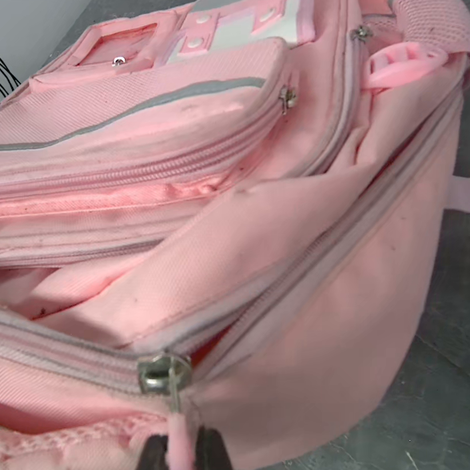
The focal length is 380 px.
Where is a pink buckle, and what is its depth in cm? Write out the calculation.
Location: (401, 63)
Opposite edges: (363, 75), (444, 50)
Size in pixels = √((444 - 363)² + (75 - 50)²) = 85 px
Real size ≈ 3.8 cm
Distance = focal length · real size / size in pixels = 380 · 3.8 / 85 = 17.0 cm
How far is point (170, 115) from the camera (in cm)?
16.1
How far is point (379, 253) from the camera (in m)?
0.135
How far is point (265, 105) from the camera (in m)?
0.155
